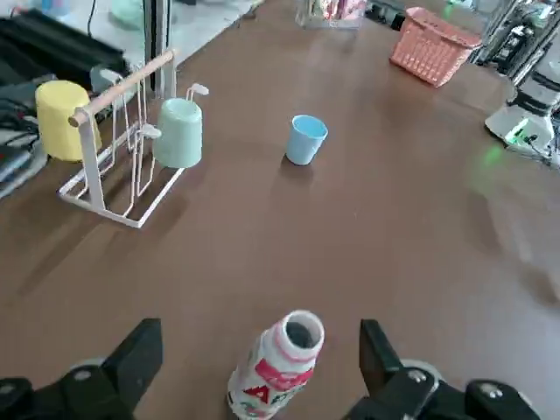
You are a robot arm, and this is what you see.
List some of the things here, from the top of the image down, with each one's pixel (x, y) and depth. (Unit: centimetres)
pink plastic basket: [429, 46], 123.3 cm
yellow cup: [56, 101], 42.0 cm
mint green cup: [179, 121], 46.8 cm
blue plastic cup: [308, 133], 73.9 cm
white cup rack: [84, 189], 53.2 cm
white pink bottle: [282, 360], 27.6 cm

